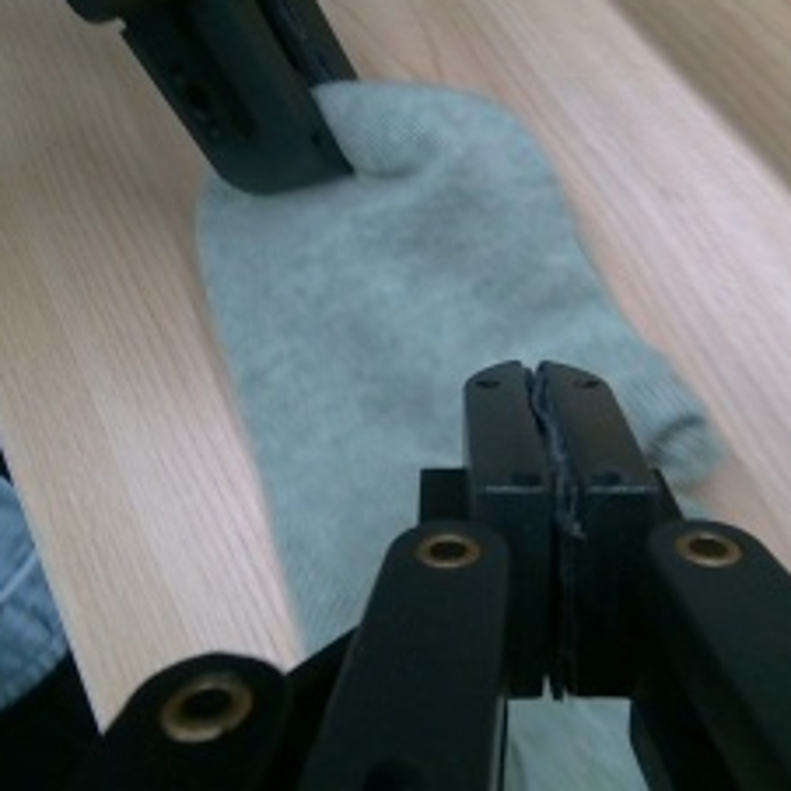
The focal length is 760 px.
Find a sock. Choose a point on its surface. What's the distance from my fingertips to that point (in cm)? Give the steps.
Where the fingertips would meet: at (524, 414), depth ≈ 11.2 cm
Sock: at (407, 302), depth ≈ 14.4 cm
Forward = object depth - fingertip depth = 14.4 - 11.2 = 3.2 cm
Right of the fingertips ≈ -1.9 cm
Down from the fingertips ≈ -1.9 cm
Distance = sqrt(forward^2 + right^2 + down^2) = sqrt(3.2^2 + (-1.9)^2 + (-1.9)^2) = 4.2 cm
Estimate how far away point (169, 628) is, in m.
0.146
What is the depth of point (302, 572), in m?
0.140
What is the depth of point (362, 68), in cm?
19.0
